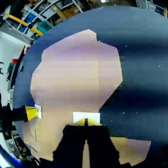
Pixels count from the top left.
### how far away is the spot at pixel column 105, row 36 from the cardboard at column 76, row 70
about 9.8cm

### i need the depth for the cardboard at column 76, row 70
about 13.4cm

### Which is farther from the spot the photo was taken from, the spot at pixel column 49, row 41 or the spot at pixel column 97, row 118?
the spot at pixel column 49, row 41

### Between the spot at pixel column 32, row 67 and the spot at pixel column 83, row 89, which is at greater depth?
the spot at pixel column 32, row 67

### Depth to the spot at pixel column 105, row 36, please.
about 12.8cm

